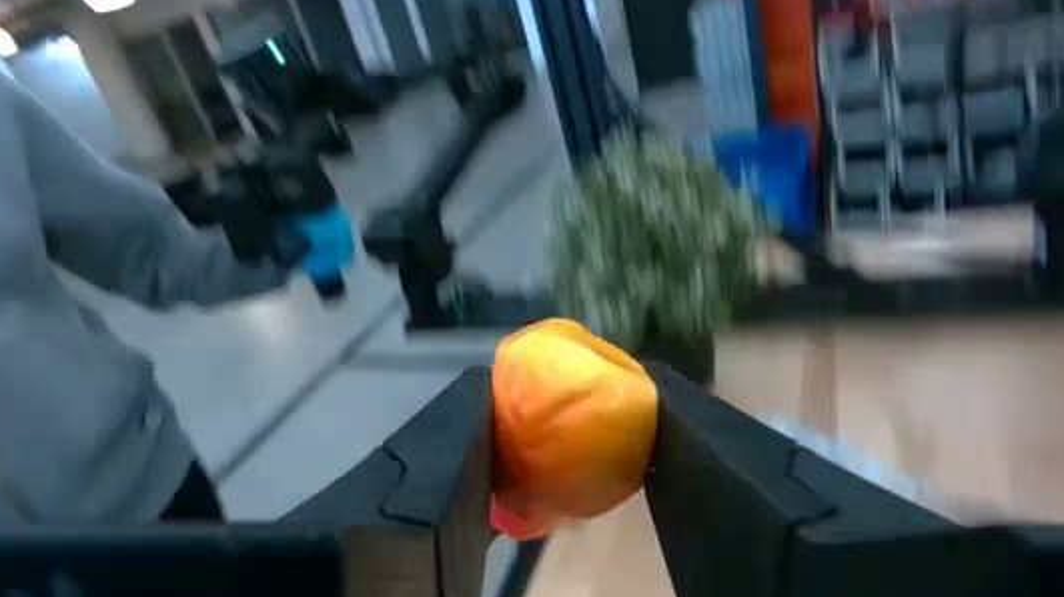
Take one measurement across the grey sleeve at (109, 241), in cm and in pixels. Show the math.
Physical span ≈ 11.0 cm
Opposite edges: (84, 279), (153, 180)
Span in pixels = √((153 − 84)² + (279 − 180)²) = 121 px
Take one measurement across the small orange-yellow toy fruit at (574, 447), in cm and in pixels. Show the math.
Physical span ≈ 2.8 cm
Opposite edges: (574, 323), (574, 519)
Span in pixels = 519 − 323 = 196 px
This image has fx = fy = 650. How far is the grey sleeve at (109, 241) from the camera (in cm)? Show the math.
Distance = focal length × physical span ÷ span in pixels = 650 × 11.0 ÷ 121 = 59.1 cm
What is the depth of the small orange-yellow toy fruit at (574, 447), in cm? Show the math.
Distance = focal length × physical span ÷ span in pixels = 650 × 2.8 ÷ 196 = 9.3 cm
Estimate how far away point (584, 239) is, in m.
0.462
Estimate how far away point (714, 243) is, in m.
0.444
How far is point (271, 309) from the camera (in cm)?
329.2
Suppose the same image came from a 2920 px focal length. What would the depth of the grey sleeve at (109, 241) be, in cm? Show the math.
Distance = focal length × physical span ÷ span in pixels = 2920 × 11.0 ÷ 121 = 265.5 cm
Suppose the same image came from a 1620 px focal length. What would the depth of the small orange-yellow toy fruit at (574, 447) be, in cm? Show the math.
Distance = focal length × physical span ÷ span in pixels = 1620 × 2.8 ÷ 196 = 23.1 cm
